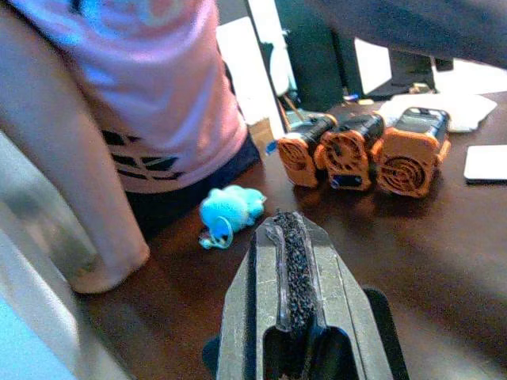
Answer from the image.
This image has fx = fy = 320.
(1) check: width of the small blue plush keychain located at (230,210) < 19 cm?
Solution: Yes.
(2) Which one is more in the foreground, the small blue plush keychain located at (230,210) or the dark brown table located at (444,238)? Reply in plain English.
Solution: Of the small blue plush keychain located at (230,210) and the dark brown table located at (444,238), the shallower in depth is the dark brown table.
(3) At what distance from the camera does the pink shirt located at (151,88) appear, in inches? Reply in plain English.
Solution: Looking through the camera, the pink shirt located at (151,88) is about 17.4 in away.
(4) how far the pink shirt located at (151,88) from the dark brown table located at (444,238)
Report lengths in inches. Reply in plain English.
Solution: The vector from the pink shirt located at (151,88) to the dark brown table located at (444,238) has a length of 15.8 in.
